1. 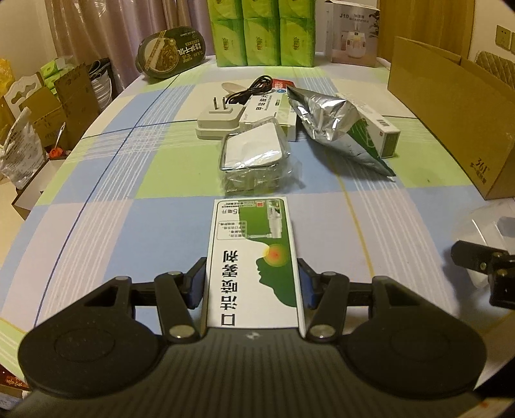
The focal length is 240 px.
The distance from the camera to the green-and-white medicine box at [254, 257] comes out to 13.7 cm.
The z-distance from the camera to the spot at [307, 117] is 27.5 cm.
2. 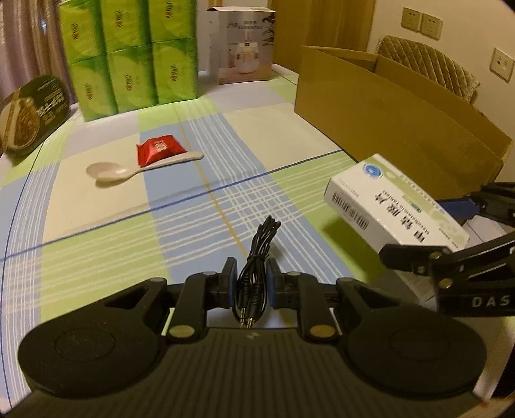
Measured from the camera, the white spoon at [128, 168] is 28.0 cm away.
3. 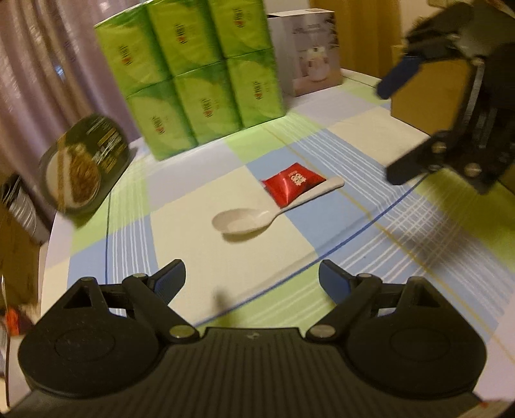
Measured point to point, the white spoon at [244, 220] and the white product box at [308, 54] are 38.2 cm apart.
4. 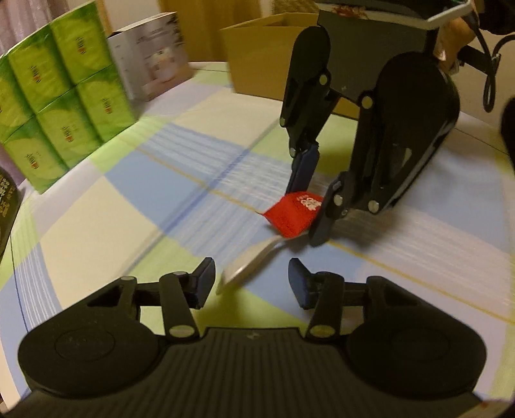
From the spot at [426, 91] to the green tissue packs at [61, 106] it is 45.6 cm.
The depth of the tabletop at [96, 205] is 26.8 cm.
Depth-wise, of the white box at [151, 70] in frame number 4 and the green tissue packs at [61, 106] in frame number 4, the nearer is the green tissue packs.
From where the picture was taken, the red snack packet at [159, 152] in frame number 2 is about 28.3 cm away.
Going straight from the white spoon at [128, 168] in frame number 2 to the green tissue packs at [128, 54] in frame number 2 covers 23.0 cm.
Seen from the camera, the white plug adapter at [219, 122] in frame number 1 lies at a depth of 29.2 cm.
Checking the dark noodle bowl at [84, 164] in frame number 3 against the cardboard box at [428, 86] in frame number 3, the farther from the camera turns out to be the dark noodle bowl.
